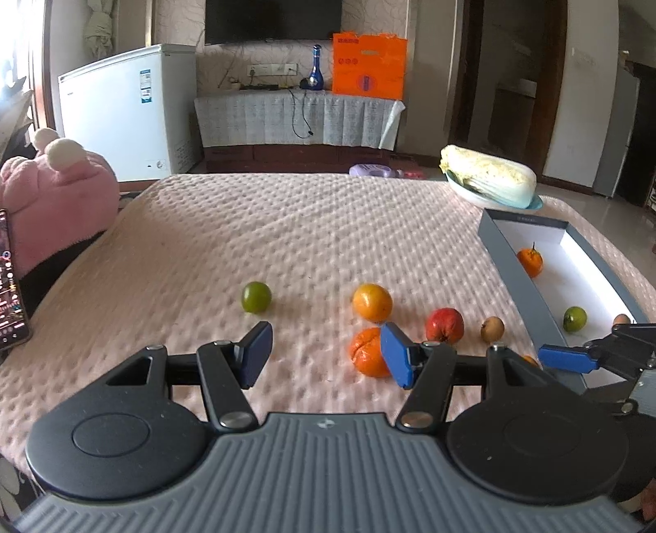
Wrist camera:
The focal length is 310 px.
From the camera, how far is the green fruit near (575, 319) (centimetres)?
24.0 cm.
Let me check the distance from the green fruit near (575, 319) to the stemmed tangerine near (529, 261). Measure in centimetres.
9.7 cm.
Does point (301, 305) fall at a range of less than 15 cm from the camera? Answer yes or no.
No.
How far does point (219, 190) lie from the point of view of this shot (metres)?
0.497 m.
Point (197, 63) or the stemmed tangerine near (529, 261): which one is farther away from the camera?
Point (197, 63).
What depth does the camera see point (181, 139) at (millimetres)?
1651 mm.
